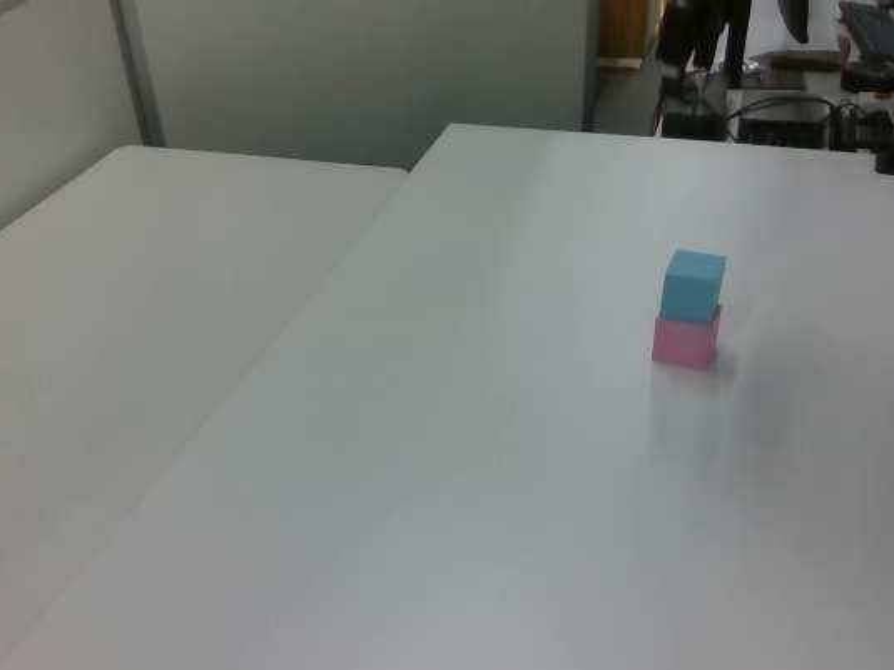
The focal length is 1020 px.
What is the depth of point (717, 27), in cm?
109.6
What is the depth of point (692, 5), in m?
0.99
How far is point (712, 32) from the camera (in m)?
1.11
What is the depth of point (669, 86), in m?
1.06
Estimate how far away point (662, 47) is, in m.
1.03
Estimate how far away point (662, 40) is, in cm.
102.3
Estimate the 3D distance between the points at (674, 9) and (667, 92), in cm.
9.1
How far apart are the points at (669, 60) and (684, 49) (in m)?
0.02
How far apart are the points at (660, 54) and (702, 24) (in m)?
0.05
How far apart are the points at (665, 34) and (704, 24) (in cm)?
4.7
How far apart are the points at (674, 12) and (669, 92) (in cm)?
8.8
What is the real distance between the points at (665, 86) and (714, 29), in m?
0.10
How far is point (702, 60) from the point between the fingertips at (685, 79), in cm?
4.4
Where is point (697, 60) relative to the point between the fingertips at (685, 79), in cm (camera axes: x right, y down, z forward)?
2.1, -2.9, 2.6
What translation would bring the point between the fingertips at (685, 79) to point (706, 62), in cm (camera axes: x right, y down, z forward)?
2.9, -2.5, 2.1
